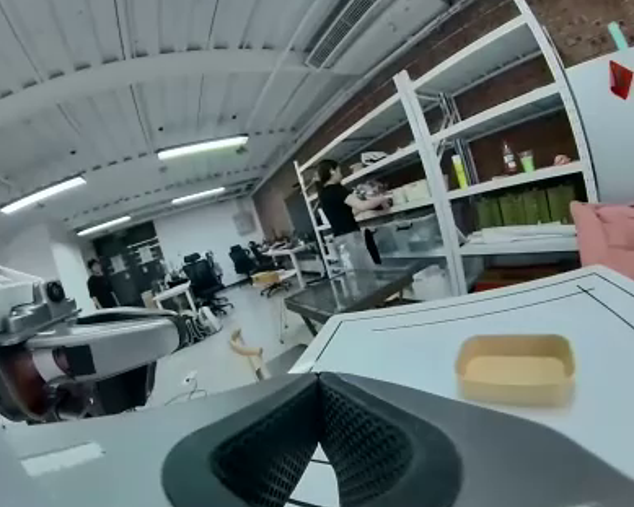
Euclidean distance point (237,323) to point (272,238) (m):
2.619
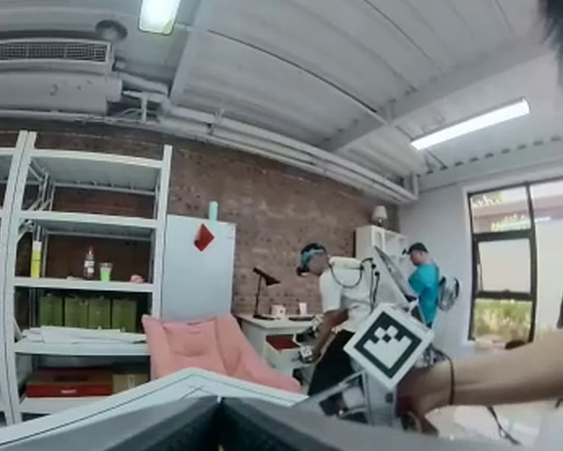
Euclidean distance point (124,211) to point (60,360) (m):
1.467
